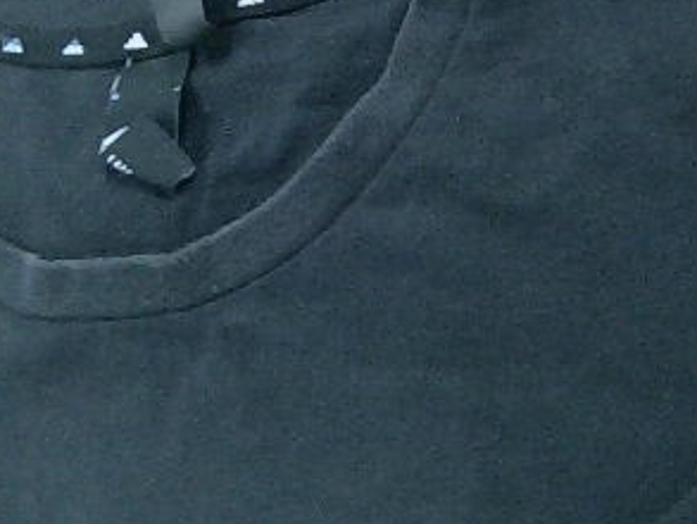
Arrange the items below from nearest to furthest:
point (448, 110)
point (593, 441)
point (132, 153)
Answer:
point (593, 441) → point (448, 110) → point (132, 153)

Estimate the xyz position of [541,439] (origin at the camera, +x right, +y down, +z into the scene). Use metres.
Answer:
(0.043, 0.039, 0.246)

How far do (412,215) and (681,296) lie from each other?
0.064 meters

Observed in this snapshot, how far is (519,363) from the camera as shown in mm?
250

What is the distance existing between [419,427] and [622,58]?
0.097 meters

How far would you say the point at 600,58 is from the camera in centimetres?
25.4

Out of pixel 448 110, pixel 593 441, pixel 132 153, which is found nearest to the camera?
pixel 593 441

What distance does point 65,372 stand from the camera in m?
0.288

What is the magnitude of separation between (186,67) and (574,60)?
0.103 m

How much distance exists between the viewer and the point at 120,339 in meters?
0.284

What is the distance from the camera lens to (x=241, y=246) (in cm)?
27.4

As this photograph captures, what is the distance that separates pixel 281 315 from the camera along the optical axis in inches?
10.63

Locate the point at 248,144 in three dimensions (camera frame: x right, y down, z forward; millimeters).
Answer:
(-26, -30, 281)

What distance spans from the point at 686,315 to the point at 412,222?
0.216 feet

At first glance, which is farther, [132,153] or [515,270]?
[132,153]

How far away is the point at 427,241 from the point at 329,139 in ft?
0.117

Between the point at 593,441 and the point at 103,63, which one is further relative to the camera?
the point at 103,63

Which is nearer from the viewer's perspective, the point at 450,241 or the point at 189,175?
the point at 450,241

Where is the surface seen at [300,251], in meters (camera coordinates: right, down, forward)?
(-0.012, -0.003, 0.270)

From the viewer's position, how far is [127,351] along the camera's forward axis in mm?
283

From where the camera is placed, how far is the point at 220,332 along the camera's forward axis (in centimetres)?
27.5

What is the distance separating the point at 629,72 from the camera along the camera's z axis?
251 mm

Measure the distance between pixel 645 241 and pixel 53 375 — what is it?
154 mm
